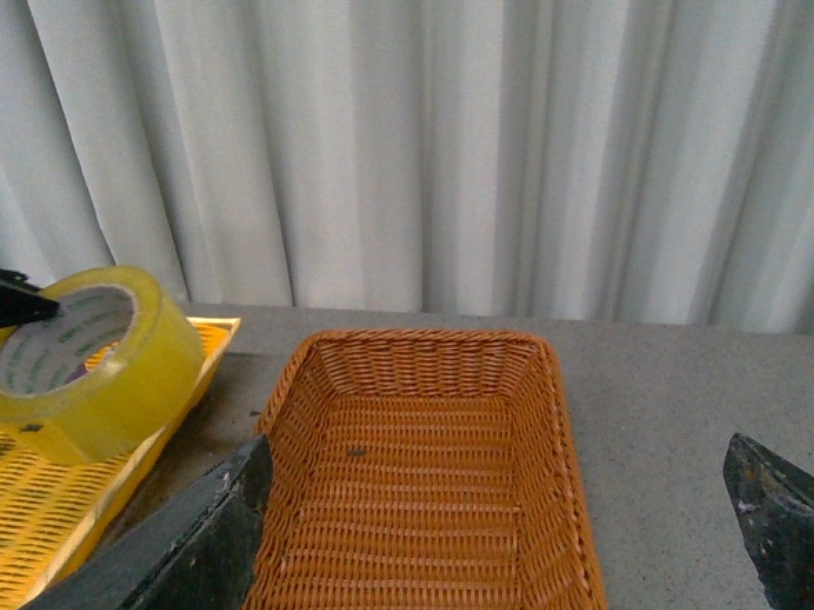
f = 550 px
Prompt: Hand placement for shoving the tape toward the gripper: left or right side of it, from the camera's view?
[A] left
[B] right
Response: [A] left

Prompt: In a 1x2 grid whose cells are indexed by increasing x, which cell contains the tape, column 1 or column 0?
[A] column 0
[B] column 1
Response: [A] column 0

